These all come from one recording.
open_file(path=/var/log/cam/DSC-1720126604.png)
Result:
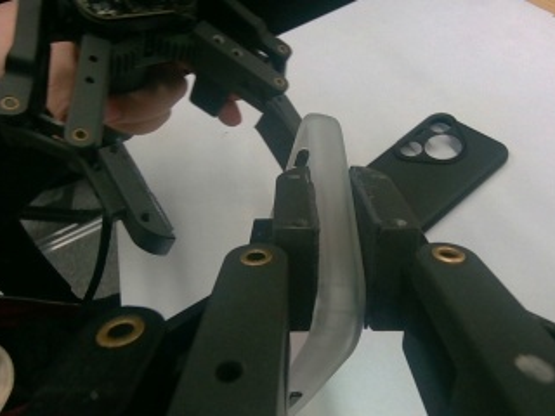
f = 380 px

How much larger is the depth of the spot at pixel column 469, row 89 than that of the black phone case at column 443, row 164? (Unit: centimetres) 5.7
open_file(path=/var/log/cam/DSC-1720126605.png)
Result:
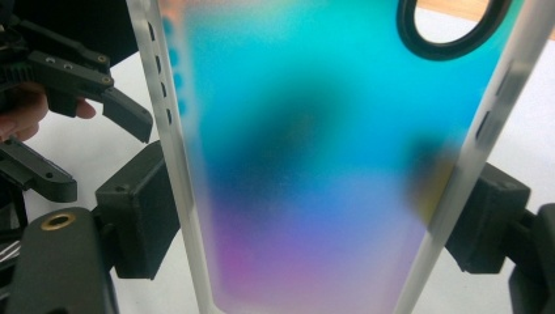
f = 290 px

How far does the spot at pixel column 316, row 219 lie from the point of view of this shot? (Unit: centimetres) 7.9
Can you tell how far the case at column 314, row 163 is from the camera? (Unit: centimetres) 7.0
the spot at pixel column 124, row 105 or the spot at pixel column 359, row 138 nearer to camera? spot at pixel column 359, row 138
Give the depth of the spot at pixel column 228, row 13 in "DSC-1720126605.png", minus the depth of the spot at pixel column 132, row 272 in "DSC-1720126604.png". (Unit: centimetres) -27.9
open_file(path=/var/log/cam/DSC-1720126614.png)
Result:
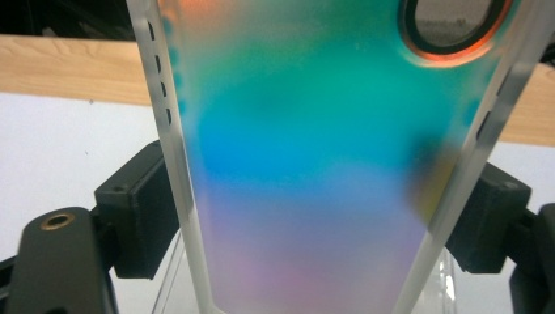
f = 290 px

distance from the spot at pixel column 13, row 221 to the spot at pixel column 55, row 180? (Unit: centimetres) 3.7
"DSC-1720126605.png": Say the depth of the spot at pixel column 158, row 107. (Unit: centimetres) 6.8
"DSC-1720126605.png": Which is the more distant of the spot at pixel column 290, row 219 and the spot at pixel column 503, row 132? spot at pixel column 503, row 132
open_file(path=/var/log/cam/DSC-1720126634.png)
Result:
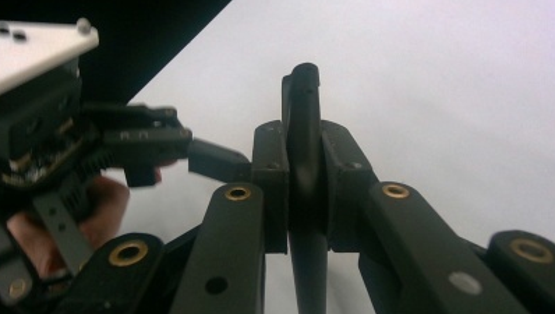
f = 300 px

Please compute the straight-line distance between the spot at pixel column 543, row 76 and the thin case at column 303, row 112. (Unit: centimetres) 23.8
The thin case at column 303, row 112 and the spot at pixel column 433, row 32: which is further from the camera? spot at pixel column 433, row 32
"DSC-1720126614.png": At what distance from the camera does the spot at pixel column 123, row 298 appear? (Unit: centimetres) 17.2
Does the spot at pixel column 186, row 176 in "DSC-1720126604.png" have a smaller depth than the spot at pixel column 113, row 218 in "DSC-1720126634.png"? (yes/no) no
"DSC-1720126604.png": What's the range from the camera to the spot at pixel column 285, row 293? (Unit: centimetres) 6.6
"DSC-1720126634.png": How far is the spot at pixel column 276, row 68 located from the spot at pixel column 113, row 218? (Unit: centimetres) 25.2
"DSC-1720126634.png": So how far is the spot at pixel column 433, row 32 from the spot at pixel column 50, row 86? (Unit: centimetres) 31.7
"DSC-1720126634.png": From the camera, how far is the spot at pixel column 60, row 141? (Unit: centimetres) 15.8
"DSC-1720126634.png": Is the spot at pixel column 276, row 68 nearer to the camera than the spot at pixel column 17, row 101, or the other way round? spot at pixel column 17, row 101
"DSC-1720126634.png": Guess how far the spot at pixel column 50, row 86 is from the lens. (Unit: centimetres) 14.8
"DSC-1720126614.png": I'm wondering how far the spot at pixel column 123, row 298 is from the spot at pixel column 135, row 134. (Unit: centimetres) 12.4
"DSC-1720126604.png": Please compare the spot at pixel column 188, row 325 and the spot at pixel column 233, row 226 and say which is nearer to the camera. spot at pixel column 188, row 325
